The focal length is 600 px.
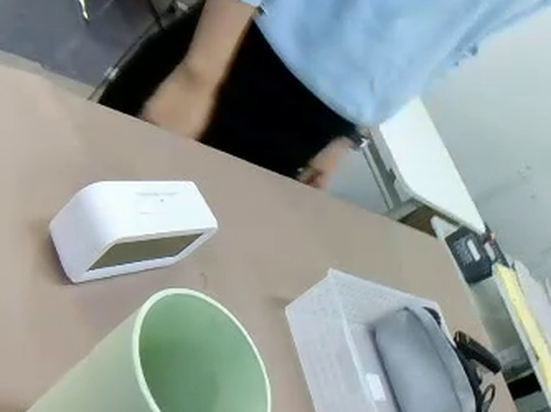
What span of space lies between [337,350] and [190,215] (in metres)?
0.213

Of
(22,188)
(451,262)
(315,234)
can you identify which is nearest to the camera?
(22,188)

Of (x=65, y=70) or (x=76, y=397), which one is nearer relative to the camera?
(x=76, y=397)

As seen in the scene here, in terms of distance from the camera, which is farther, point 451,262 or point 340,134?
point 451,262

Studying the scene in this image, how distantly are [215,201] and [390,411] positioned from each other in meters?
0.336

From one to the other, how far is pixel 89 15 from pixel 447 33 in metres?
1.839

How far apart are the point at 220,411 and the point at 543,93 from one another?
2836 millimetres

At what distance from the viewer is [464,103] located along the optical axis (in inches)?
106.30

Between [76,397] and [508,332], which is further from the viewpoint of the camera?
[508,332]

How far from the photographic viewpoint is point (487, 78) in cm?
257.7

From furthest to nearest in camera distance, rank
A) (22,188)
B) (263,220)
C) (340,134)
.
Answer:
(340,134) → (263,220) → (22,188)

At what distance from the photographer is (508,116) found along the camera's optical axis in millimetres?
2838

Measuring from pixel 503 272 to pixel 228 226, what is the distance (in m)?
1.477

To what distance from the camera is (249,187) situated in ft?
2.428

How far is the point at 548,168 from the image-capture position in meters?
3.162

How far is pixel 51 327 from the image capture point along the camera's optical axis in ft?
1.341

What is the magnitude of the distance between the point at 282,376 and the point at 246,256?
14.1 cm

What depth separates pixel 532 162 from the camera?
3.162m

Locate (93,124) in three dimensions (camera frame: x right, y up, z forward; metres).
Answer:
(-0.179, 0.083, 0.568)

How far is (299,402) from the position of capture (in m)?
0.580

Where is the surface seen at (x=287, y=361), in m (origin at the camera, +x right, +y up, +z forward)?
(0.011, -0.160, 0.604)

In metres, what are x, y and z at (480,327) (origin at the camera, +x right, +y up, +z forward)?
(0.424, -0.247, 1.171)

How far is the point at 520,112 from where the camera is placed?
282.3 centimetres
